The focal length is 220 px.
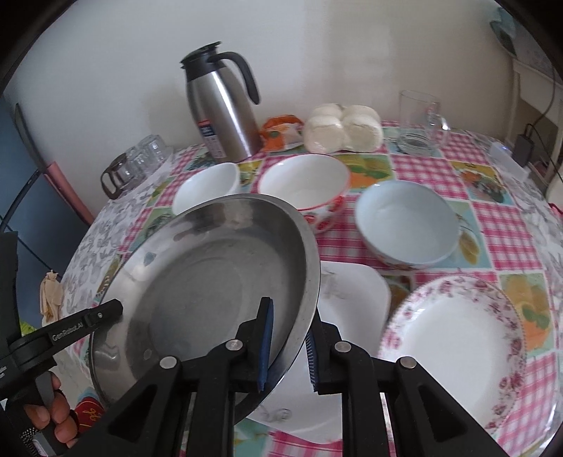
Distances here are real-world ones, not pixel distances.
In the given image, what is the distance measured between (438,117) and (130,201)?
74.7 cm

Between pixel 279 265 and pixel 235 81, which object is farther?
pixel 235 81

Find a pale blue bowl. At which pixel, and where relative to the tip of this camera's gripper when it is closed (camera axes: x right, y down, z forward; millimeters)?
(406, 220), offset (136, -68, 87)

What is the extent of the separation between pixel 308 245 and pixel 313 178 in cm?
18.7

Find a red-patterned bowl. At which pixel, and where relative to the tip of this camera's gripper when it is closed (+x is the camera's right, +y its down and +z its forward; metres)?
[306, 186], offset (0.029, -0.123, 0.168)

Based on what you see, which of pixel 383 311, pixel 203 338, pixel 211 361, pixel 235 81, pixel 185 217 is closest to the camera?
pixel 211 361

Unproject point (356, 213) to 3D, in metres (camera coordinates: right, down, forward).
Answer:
(0.070, -0.034, 0.204)

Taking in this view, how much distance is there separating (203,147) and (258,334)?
61.1 centimetres

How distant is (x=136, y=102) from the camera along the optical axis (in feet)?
1.59

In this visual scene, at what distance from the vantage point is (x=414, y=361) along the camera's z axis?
0.06 meters

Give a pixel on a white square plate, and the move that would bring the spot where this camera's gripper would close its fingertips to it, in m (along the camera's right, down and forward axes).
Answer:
(355,299), offset (0.064, 0.011, 0.060)

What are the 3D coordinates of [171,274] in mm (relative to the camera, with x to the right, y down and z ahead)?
(-115, 27, 197)

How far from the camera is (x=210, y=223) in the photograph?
0.680 feet

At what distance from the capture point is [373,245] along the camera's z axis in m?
0.18

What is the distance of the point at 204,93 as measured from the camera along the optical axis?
31.6 centimetres

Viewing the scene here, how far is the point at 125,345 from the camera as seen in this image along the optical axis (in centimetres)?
15.4

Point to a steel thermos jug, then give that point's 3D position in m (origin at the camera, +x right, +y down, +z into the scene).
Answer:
(222, 109), at (-0.122, -0.268, 0.343)

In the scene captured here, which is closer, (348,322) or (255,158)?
(348,322)

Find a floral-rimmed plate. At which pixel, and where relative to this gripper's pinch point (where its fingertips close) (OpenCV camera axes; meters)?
(454,345), offset (0.162, 0.057, 0.016)

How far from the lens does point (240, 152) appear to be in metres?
0.42

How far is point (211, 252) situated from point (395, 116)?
558mm

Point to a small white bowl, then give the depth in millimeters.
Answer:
(206, 192), 340 millimeters

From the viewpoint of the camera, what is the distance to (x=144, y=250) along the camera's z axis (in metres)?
0.20
